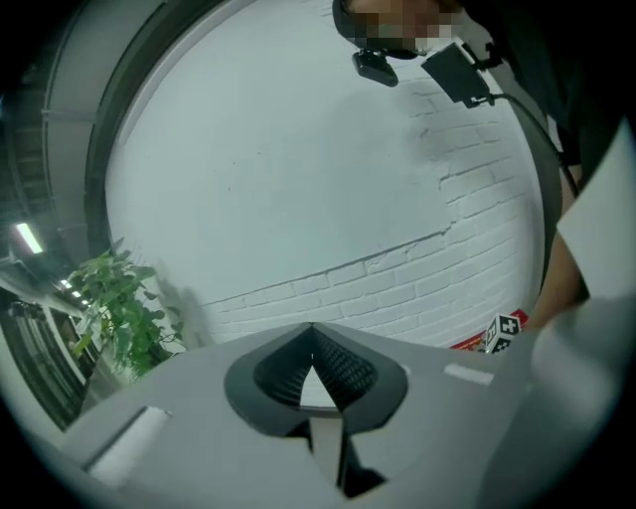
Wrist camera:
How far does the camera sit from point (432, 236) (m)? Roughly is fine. 0.35 metres.
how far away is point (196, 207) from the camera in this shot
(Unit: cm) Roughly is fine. 48 centimetres.
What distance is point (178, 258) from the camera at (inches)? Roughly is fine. 24 inches.
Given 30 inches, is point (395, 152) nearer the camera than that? Yes.
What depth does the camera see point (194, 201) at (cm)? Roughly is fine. 48 centimetres.
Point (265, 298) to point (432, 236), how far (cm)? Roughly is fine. 57 centimetres.
